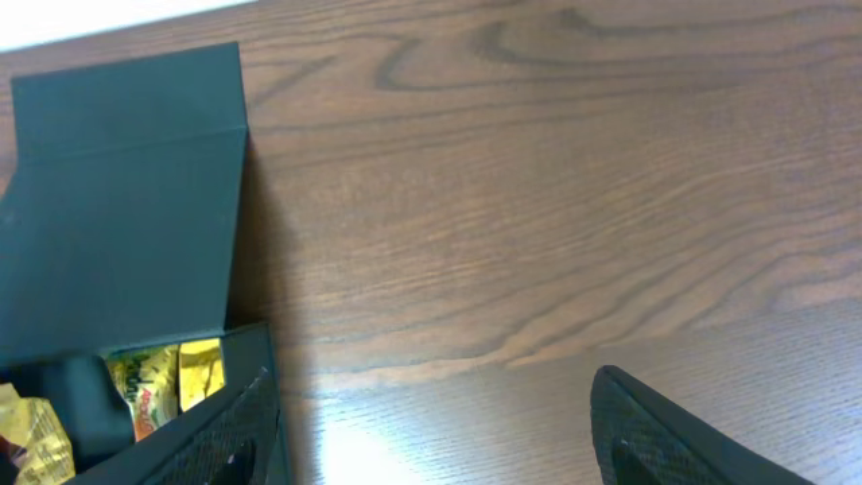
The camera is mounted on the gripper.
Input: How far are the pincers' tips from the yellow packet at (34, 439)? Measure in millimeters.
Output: 308
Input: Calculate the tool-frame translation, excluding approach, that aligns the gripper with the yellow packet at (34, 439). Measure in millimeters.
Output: left: 241, down: 151
